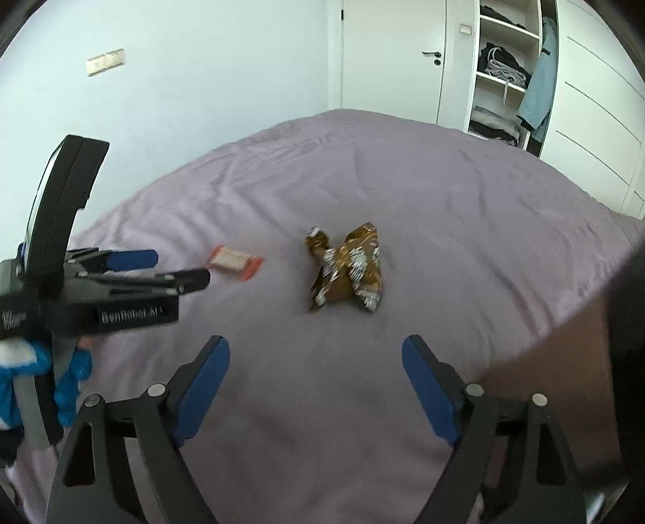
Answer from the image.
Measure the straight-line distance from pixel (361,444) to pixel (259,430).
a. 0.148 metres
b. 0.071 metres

b

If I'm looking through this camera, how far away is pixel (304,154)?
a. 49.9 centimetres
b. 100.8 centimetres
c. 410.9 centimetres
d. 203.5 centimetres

a

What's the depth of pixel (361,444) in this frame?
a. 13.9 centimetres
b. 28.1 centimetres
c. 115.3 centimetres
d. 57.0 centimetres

a

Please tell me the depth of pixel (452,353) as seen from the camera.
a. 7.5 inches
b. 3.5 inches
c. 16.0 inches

a

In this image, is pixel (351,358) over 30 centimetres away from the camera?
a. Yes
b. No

b

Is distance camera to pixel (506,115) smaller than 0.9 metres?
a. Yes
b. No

b

